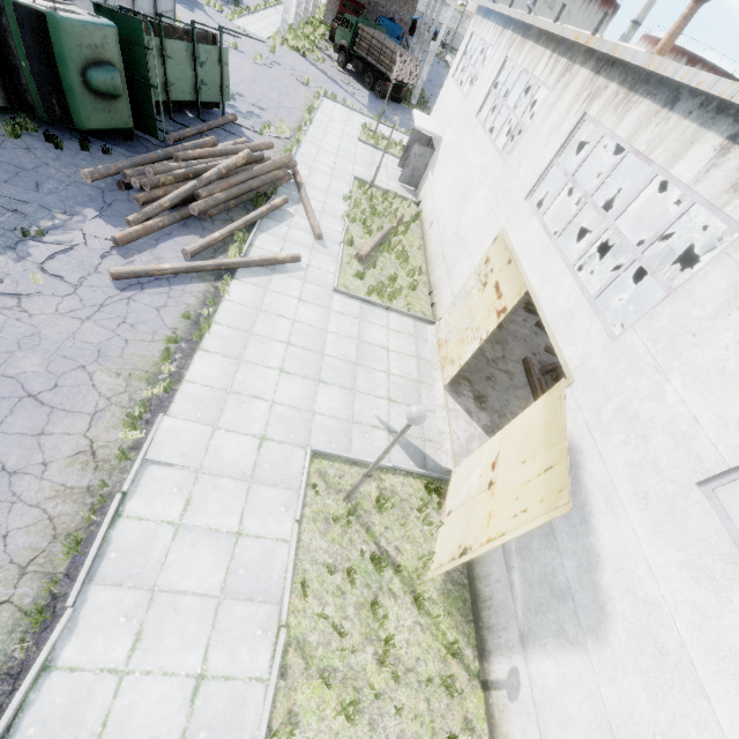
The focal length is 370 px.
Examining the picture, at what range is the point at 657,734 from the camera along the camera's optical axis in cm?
407

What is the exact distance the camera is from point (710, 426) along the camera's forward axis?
4.39 metres

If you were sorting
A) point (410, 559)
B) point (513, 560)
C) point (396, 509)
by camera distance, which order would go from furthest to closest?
point (396, 509), point (410, 559), point (513, 560)

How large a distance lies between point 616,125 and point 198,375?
1016 cm

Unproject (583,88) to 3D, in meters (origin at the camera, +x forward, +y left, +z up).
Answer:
(8.63, -5.00, 6.57)

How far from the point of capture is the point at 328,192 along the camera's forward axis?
55.8ft

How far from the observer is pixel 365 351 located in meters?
11.1

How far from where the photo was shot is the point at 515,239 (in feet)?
31.7

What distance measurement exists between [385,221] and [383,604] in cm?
1538

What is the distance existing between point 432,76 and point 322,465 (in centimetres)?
6473

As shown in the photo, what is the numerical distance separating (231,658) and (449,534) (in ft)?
14.1

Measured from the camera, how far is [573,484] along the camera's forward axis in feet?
19.6

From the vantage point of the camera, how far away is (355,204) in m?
16.8

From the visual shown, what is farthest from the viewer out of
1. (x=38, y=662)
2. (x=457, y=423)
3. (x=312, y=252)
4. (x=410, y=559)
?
(x=312, y=252)

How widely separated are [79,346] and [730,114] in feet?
39.2

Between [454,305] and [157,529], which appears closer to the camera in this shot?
[157,529]

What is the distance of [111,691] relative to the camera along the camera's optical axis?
4.96 meters

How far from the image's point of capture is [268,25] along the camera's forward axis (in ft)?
113

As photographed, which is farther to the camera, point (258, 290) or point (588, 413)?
point (258, 290)

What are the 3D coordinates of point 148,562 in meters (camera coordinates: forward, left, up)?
(5.97, 3.57, -3.12)

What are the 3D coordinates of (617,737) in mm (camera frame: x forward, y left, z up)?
(4430, -2969, -4409)

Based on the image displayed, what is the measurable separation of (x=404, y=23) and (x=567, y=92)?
53.2 meters

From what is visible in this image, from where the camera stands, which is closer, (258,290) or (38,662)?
(38,662)
